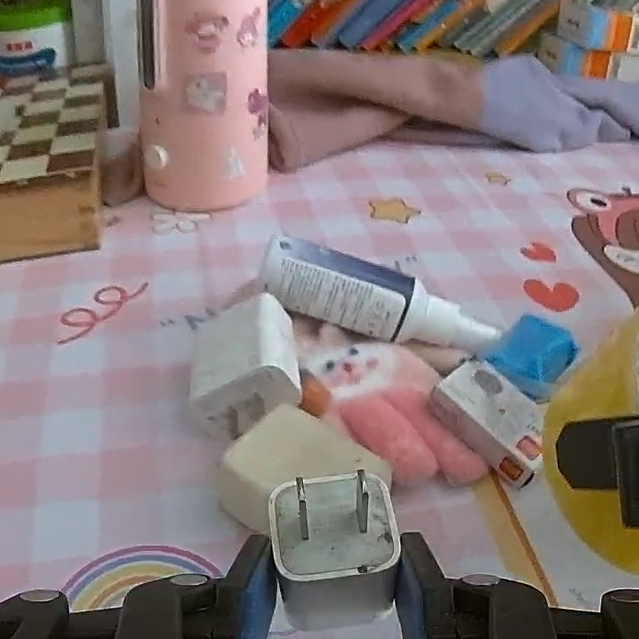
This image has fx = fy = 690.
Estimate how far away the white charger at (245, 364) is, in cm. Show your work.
Real size: about 5.1 cm
Opposite edges: (188, 395), (295, 338)
Apparent size = sqrt((295 - 188)^2 + (395 - 338)^2) = 121 px
Depth = focal length * real size / apparent size = 690 * 5.1 / 121 = 29.1 cm
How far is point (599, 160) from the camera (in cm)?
56.4
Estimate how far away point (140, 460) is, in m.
0.275
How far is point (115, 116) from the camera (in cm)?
52.6
